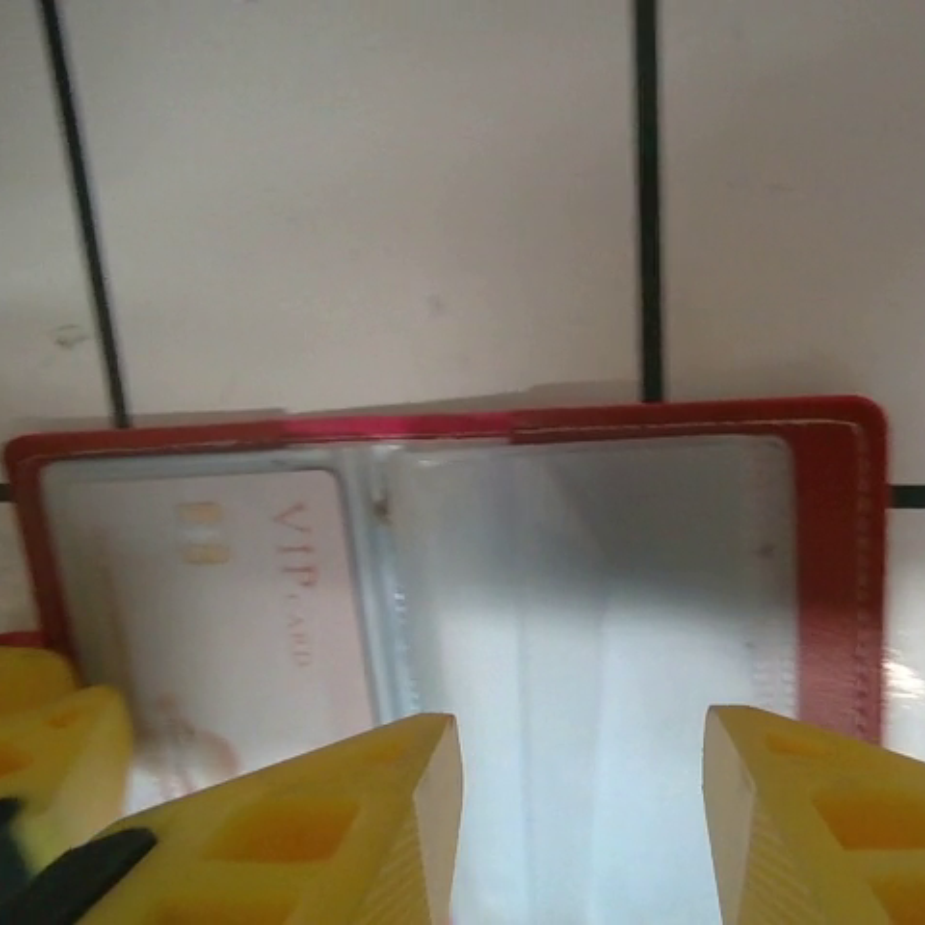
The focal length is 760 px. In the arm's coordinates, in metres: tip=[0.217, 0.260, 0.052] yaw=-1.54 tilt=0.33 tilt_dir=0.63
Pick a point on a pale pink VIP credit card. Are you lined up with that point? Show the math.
Pale pink VIP credit card: pixel (211, 582)
Going straight down, the gripper lands at: (618, 638)
Gap right in the image ~ -0.074 m
Gap up in the image ~ 0.007 m
Image right, in the arm's axes = (cos(yaw), sin(yaw)) = (cos(-1.54), sin(-1.54)) = (0.031, -1.000)
Image up, in the arm's axes = (-sin(yaw), cos(yaw)) = (1.000, 0.031)
Move = gap right * image right + gap up * image up = -0.074 * (0.031, -1.000) + 0.007 * (1.000, 0.031) = (0.005, 0.074) m
New position = tip + move = (0.217, 0.260) + (0.005, 0.074) = (0.222, 0.334) m
Length of the move = sqrt(0.005**2 + 0.074**2) = 0.074 m
Lined up (within 0.02 m)? 0.074 >= 0.02, so no
